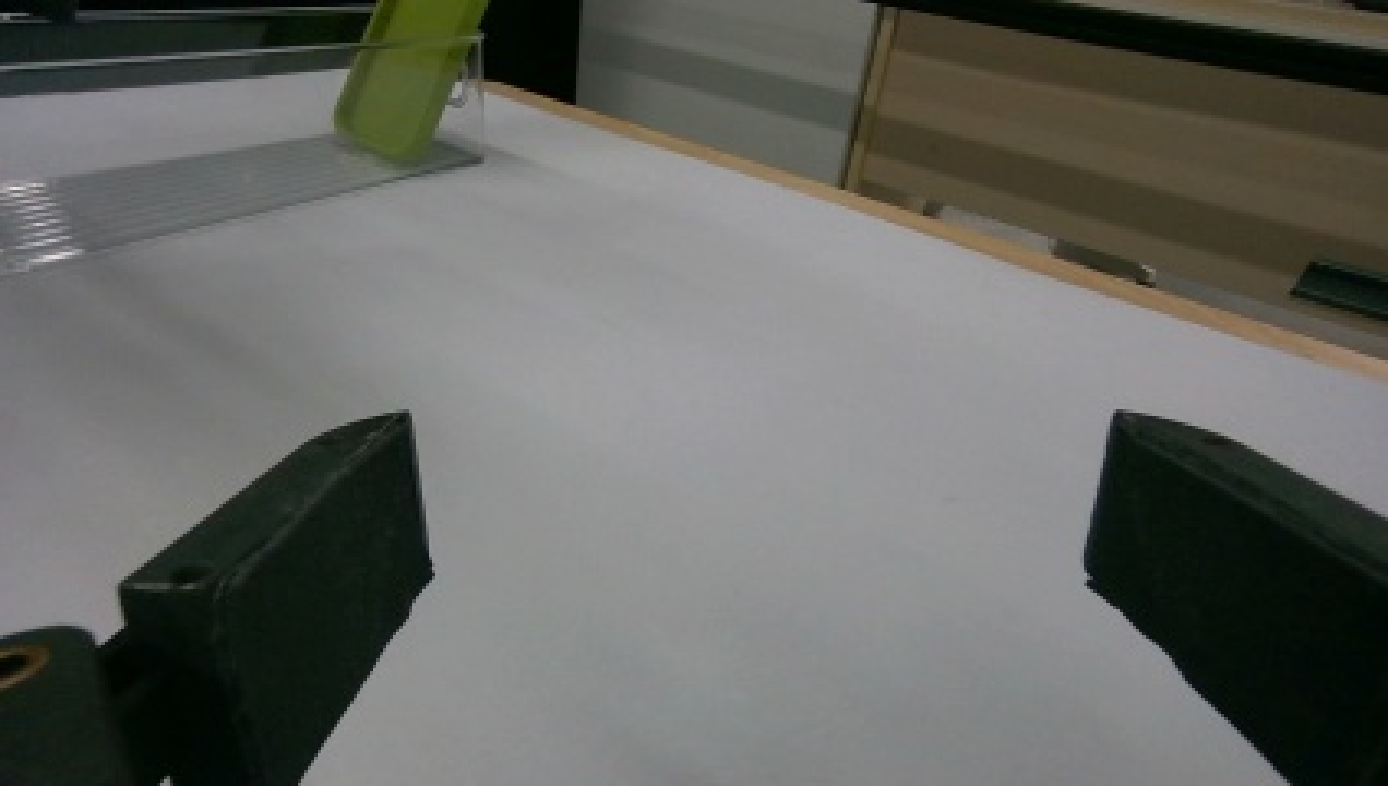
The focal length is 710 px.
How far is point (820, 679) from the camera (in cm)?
17.0
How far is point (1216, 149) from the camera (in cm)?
115.9
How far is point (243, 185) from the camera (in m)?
0.34
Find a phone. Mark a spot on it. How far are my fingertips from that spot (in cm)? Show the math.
Where the fingertips would meet: at (748, 434), depth ≈ 11.2 cm
Phone: at (410, 63), depth ≈ 38.5 cm
Ahead = object depth - fingertip depth = 38.5 - 11.2 = 27.3 cm
Right of the fingertips ≈ -16.2 cm
Down from the fingertips ≈ -18.6 cm
Straight-line distance = √(ahead² + right² + down²) = √(27.3² + (-16.2)² + (-18.6)²) = 36.8 cm
